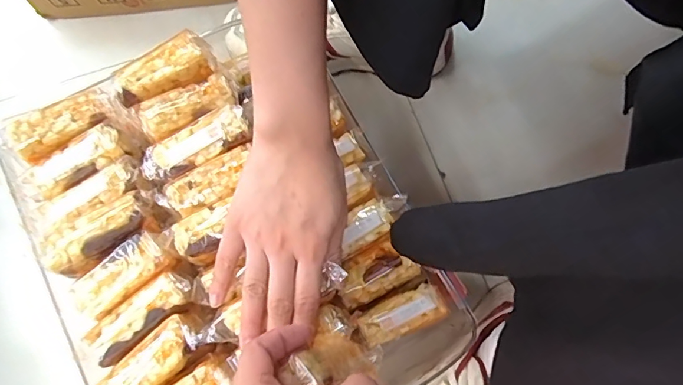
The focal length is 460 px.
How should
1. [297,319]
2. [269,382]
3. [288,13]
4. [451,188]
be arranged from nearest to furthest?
[269,382] < [288,13] < [297,319] < [451,188]

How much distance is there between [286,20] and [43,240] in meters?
0.25

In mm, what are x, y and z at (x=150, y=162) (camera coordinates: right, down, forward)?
(-150, -24, 363)

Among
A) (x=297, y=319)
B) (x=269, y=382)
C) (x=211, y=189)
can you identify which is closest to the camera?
(x=269, y=382)

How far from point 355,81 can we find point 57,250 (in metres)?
0.36

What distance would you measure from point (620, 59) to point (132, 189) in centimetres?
54.4

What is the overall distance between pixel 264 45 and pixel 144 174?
15.6cm

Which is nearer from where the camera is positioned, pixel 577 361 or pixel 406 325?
pixel 577 361

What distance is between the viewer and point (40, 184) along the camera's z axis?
0.36 metres

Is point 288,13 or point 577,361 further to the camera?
point 288,13

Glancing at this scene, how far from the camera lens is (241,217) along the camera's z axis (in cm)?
32.3

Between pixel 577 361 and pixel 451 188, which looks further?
pixel 451 188

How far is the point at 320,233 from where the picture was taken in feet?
1.04

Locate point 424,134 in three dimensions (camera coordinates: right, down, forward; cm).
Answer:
(9.5, -6.6, 53.0)

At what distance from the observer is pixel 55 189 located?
368 mm

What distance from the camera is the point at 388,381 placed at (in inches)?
18.15

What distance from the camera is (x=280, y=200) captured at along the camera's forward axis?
12.34 inches

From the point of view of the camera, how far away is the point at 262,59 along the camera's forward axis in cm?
28.7

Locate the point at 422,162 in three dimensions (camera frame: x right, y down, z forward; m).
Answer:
(0.091, -0.034, 0.521)

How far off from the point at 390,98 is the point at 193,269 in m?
0.30

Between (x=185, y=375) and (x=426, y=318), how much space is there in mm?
192

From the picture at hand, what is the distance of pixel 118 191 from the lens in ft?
1.20

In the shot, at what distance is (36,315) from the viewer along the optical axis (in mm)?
489
